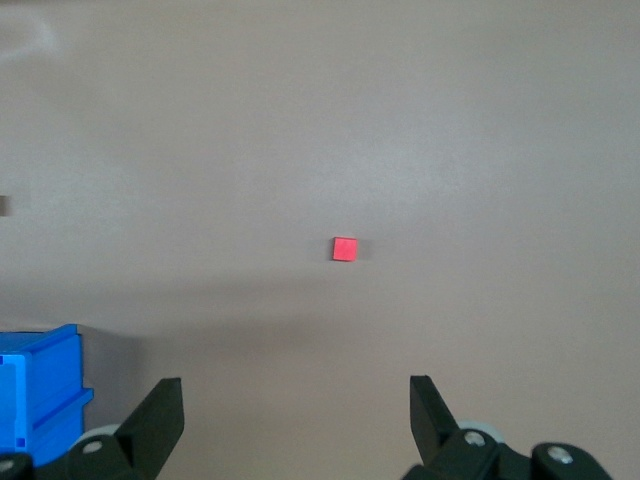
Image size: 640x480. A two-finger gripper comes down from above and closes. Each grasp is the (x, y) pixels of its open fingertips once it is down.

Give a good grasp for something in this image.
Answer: [[328, 245], [360, 250]]

